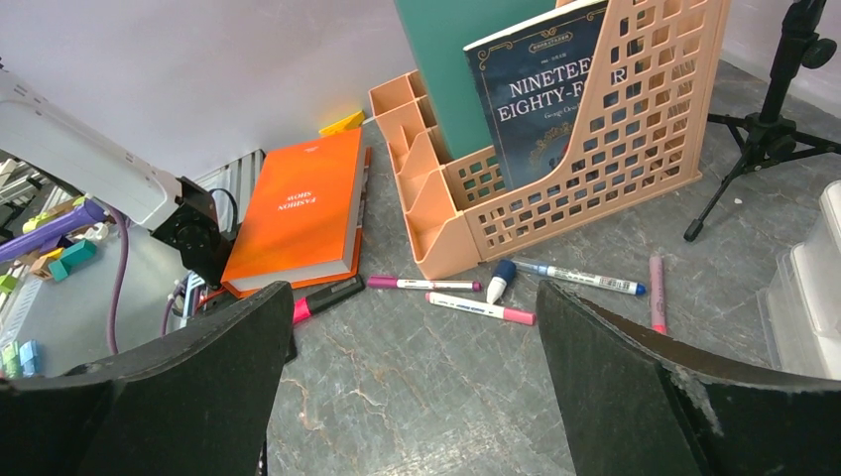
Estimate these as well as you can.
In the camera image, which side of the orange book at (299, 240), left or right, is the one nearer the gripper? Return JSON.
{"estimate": "right"}
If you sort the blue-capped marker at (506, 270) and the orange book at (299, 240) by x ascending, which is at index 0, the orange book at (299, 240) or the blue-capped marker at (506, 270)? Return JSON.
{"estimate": "the orange book"}
